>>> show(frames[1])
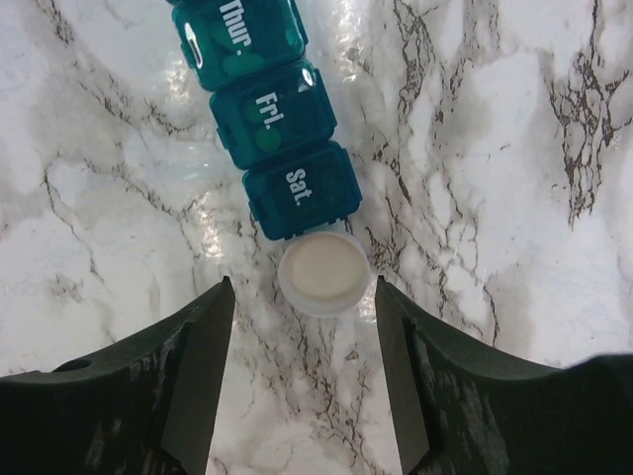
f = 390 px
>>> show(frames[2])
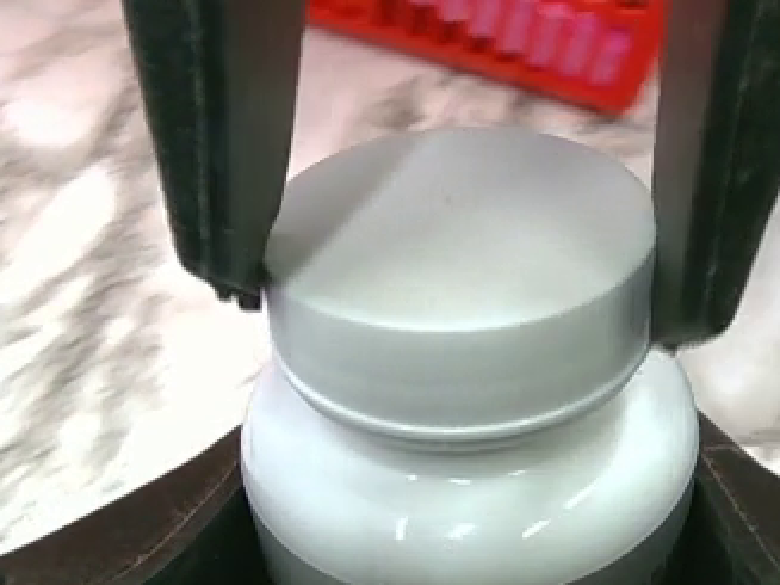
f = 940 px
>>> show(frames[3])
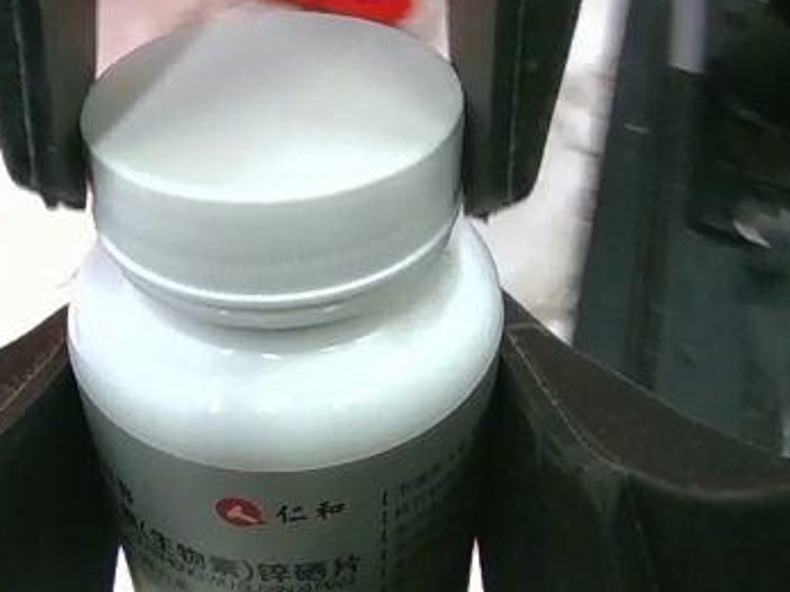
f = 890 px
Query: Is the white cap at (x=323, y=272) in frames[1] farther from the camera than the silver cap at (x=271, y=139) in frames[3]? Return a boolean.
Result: True
